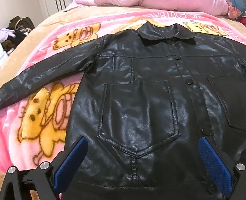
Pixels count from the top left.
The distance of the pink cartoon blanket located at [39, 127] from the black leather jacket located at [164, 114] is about 25 cm.
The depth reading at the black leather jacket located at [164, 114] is 21 cm.
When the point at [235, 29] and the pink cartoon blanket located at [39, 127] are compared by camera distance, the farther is the point at [235, 29].
